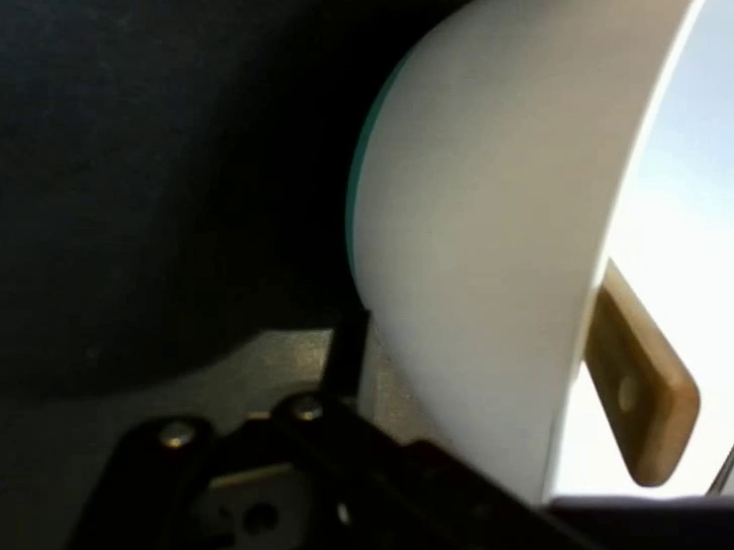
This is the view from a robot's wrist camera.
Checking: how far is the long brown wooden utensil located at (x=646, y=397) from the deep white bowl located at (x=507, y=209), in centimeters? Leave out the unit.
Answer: 8.0
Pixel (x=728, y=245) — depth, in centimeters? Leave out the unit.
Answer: 39.9
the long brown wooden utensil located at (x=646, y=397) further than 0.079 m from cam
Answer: yes
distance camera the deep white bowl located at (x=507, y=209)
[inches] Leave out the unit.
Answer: 8.4
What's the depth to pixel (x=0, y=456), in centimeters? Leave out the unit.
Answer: 26.1
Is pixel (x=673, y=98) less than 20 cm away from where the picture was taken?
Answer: no
